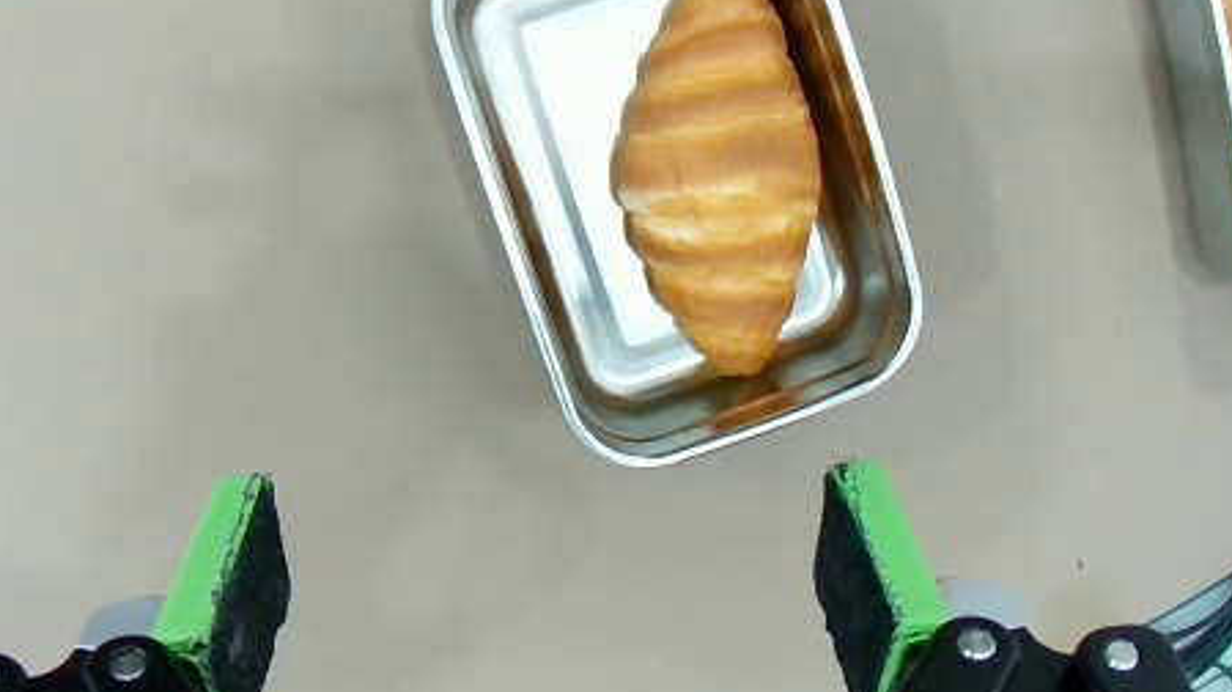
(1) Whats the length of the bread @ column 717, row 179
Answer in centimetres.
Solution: Maybe 12.5 cm.
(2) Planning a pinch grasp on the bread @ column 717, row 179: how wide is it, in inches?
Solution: 2.7 in
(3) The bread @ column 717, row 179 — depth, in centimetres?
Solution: 32.1 cm.
